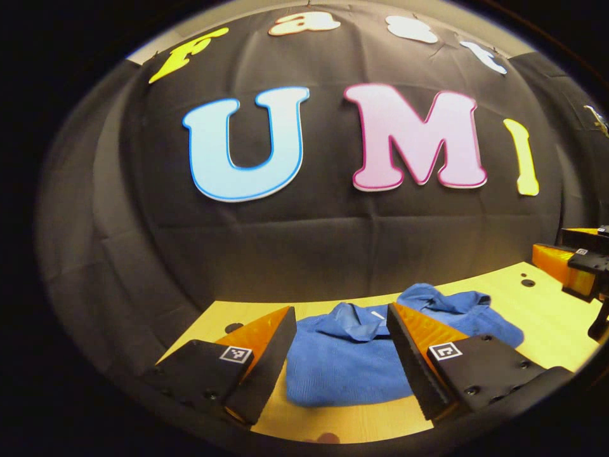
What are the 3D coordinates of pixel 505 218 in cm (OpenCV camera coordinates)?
(58.9, -4.2, 37.6)

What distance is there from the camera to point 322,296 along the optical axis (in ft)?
1.70

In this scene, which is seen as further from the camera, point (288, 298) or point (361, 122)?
point (288, 298)

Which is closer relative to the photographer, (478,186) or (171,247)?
(478,186)

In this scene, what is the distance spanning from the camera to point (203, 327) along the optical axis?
17.31 inches

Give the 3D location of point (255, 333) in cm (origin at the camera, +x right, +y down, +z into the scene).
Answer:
(-3.1, 6.9, 10.2)

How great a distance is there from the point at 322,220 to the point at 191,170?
0.37 m

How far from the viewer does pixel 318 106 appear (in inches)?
15.48

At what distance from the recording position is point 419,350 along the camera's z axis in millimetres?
68

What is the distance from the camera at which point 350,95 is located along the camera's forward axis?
1.213 ft

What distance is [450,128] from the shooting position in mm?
346

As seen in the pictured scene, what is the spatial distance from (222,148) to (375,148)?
35.3cm

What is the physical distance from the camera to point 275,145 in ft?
1.38

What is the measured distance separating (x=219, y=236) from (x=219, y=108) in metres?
0.38

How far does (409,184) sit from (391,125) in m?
0.16

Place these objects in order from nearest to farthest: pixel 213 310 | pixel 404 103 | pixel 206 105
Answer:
pixel 404 103
pixel 206 105
pixel 213 310

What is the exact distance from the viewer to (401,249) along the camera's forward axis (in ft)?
1.48

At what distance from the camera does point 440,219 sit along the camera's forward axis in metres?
0.41

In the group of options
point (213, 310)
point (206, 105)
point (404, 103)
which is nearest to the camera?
point (404, 103)

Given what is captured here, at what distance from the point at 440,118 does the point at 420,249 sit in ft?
1.28

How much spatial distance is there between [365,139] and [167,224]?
59.0 centimetres

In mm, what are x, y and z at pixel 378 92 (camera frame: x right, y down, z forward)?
(157, -372, 355)

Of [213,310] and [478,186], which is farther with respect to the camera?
[213,310]
